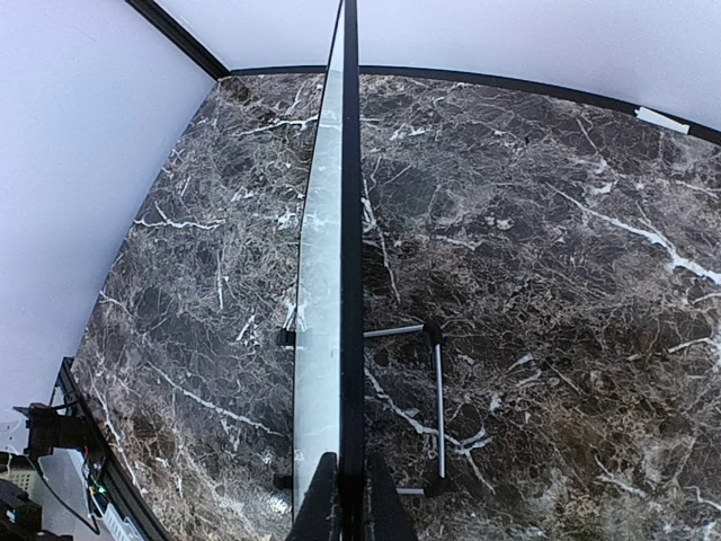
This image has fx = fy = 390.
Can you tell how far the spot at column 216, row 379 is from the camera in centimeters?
45

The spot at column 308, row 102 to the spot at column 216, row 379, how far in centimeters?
41

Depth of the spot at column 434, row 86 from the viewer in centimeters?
44

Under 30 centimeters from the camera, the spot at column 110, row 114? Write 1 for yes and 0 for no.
0

